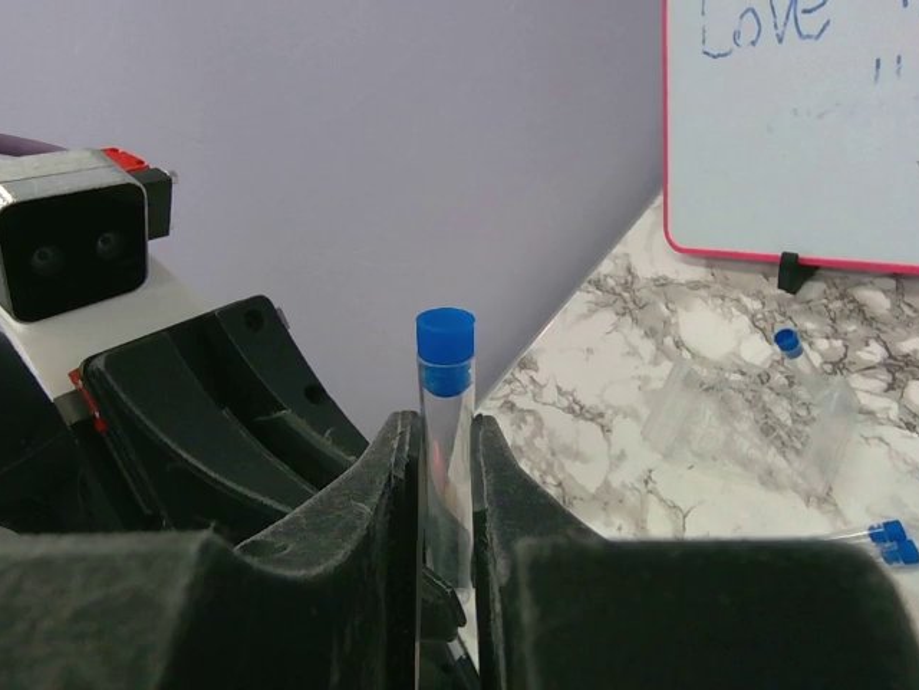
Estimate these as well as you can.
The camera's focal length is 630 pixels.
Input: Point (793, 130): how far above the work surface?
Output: It's 96mm up.
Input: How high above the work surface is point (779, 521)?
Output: It's 0mm up.
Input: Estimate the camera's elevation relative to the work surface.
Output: It's 414mm up.
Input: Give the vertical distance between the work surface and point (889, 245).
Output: Its height is 41mm.
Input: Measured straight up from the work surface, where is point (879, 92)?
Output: It's 112mm up.
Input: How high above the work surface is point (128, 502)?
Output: Its height is 361mm.
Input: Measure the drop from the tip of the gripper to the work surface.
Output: I'd estimate 330mm.
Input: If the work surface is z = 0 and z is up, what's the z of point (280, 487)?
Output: Its height is 340mm.
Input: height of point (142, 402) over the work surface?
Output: Its height is 378mm.
